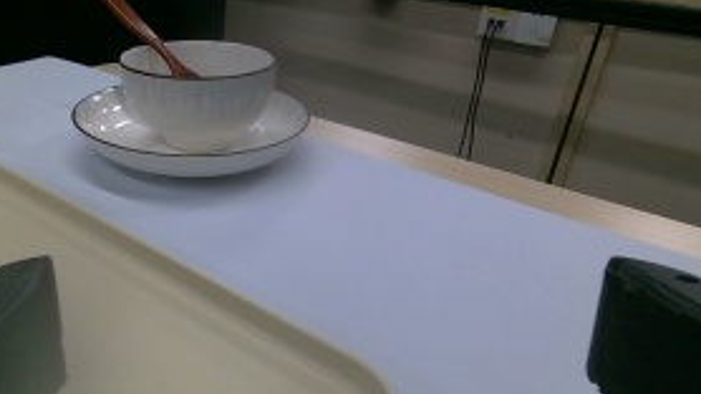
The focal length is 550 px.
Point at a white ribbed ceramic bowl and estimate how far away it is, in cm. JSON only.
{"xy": [200, 112], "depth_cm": 37.4}
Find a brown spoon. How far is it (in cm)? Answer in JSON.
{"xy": [157, 44], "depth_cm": 43.3}
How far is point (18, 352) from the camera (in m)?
0.08
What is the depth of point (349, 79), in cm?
159.8
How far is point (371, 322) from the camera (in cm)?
27.0
